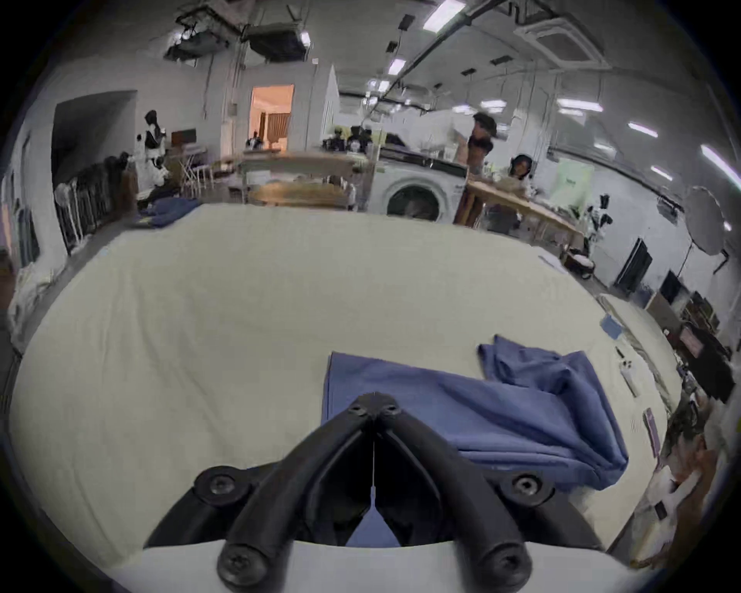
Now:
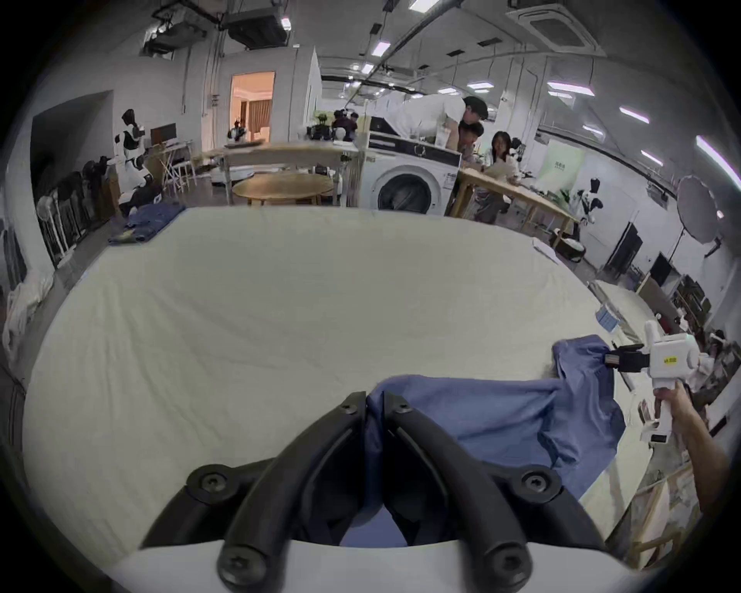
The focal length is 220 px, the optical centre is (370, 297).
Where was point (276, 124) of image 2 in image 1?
[293, 135]
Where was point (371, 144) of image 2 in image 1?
[381, 155]
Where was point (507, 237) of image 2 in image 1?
[512, 246]
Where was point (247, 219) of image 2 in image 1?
[261, 216]
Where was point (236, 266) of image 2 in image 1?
[247, 254]
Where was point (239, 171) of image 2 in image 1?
[255, 178]
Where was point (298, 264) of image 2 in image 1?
[304, 256]
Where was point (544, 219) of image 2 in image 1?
[555, 235]
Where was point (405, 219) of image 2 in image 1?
[413, 225]
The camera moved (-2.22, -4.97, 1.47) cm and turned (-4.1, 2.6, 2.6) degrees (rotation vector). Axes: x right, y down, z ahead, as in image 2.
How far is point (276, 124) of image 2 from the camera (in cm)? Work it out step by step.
Same point in image 1: (293, 135)
Lens distortion: too large to triangulate
Depth by eye ≈ 396.0 cm
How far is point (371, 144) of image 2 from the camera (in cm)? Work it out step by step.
Same point in image 1: (381, 155)
Lens distortion: too large to triangulate
Depth by eye ≈ 97.7 cm
